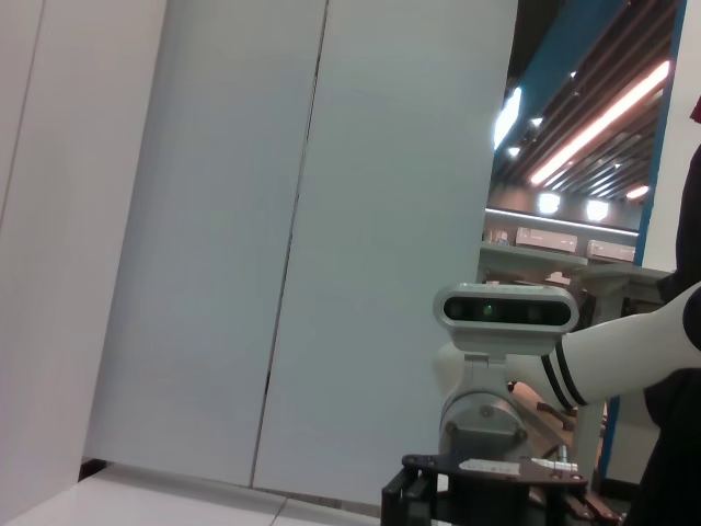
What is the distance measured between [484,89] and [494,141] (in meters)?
0.10

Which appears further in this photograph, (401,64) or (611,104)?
(611,104)

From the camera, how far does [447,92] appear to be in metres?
1.26

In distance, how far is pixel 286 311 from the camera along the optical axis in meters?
1.29

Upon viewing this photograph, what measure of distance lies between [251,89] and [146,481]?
793 millimetres

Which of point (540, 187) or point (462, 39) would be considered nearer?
point (462, 39)

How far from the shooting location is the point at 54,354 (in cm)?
112.3

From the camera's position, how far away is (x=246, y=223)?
1.29 m

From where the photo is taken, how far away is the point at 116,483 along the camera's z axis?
1.29 meters

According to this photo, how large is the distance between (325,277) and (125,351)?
1.381 ft

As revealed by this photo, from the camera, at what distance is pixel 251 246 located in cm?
129.2

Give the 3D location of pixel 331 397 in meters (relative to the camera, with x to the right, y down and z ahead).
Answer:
(-0.023, 0.254, 1.289)

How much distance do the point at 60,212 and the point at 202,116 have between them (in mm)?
353

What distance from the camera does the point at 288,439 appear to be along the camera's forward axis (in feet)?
4.25

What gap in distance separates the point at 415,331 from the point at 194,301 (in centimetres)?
43.3

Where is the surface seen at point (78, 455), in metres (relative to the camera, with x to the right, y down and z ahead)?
(-0.500, 0.358, 1.271)

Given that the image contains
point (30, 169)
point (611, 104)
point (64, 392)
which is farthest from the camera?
point (611, 104)

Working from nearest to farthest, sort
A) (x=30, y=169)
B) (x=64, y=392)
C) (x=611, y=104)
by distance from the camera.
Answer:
(x=30, y=169) < (x=64, y=392) < (x=611, y=104)

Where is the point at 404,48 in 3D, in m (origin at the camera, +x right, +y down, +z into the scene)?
(0.116, -0.409, 1.261)

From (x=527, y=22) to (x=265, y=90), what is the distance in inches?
176.15

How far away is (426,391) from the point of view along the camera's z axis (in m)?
1.28

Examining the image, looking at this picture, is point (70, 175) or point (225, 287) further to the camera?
point (225, 287)

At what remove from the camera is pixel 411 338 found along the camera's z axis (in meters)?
1.27
